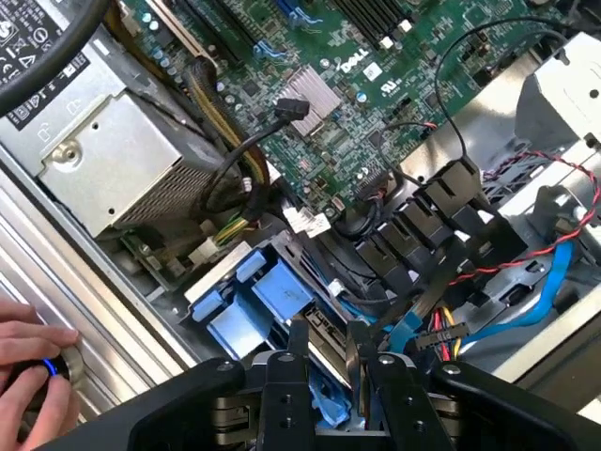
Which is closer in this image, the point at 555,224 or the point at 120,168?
the point at 120,168

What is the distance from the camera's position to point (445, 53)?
307 mm

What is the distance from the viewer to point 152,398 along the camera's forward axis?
87 mm

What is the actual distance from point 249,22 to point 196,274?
22.9cm

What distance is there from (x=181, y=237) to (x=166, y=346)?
163 mm

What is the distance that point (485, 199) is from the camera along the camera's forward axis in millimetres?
251

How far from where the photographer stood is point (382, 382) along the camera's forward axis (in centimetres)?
9.5

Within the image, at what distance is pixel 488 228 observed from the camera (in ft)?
0.803

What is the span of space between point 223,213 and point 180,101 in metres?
0.104

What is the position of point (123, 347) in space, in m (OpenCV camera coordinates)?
(-0.177, 0.118, 0.367)

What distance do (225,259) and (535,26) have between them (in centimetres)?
33.3

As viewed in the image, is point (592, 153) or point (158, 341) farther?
point (158, 341)

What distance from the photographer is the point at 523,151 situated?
30.6 centimetres

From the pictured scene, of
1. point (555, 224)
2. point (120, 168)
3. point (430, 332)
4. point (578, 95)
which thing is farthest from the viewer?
point (578, 95)

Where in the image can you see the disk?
[329,371]

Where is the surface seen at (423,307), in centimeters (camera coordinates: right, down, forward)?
(5.5, 3.5, 16.4)

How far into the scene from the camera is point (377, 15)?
31.9 centimetres

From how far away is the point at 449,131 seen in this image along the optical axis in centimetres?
33.3
